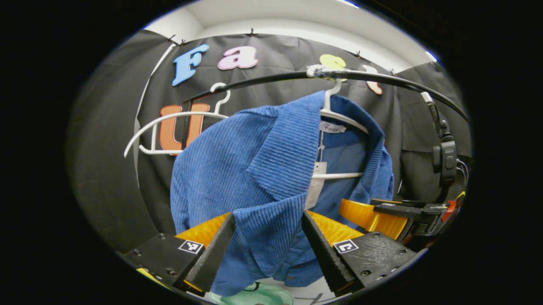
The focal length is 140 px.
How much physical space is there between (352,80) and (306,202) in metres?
0.790

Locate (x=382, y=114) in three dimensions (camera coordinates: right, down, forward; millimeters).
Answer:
(630, -263, 540)

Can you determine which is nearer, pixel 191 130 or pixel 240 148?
pixel 240 148

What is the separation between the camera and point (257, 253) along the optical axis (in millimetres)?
131

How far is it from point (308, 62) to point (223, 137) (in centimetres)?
73.1

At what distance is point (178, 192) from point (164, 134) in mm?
638

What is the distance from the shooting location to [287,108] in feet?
0.436

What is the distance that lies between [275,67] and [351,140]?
61.1 centimetres

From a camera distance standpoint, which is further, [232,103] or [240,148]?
[232,103]

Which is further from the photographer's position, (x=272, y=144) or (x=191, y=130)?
(x=191, y=130)

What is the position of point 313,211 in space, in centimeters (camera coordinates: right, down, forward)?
(6.9, 10.3, 19.4)

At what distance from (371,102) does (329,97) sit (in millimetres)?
690

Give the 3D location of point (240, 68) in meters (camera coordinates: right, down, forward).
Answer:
(-0.155, -0.499, 0.542)

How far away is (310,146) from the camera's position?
124 millimetres

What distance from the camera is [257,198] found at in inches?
5.08

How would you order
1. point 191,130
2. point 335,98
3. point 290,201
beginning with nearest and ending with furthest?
point 290,201
point 335,98
point 191,130

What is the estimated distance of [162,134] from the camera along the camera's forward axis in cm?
53.8

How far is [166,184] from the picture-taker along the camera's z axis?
0.585 meters

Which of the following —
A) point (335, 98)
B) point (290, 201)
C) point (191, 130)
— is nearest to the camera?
point (290, 201)

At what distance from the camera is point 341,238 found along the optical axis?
0.069 metres

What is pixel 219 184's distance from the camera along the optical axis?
129 mm

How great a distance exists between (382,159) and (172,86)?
93.4 centimetres

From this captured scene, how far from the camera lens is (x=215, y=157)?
0.129 meters
